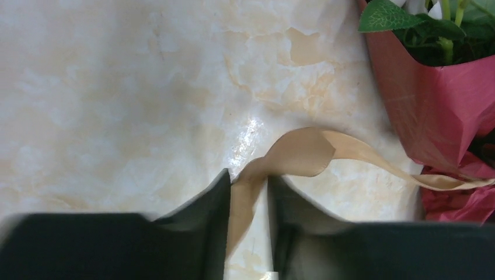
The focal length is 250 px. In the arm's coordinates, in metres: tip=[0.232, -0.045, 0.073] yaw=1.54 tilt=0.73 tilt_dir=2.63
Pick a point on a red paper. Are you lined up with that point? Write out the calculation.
Red paper: at (438, 98)
Spot straight below the gripper: (222, 146)
Gap right in the image ≈ 0.107 m
Gap up in the image ≈ 0.042 m
Image right, in the arm's axes = (cos(yaw), sin(yaw)) = (cos(1.54), sin(1.54)) = (0.031, 1.000)
Image up, in the arm's axes = (-sin(yaw), cos(yaw)) = (-1.000, 0.031)
Move = gap right × image right + gap up × image up = 0.107 × (0.031, 1.000) + 0.042 × (-1.000, 0.031) = (-0.039, 0.108) m
Target = tip + move = (0.232, -0.045) + (-0.039, 0.108) = (0.193, 0.063) m
Distance to move = √((-0.039)² + 0.108²) = 0.115 m
Lined up (within 0.02 m)? 0.115 ≥ 0.02, so no
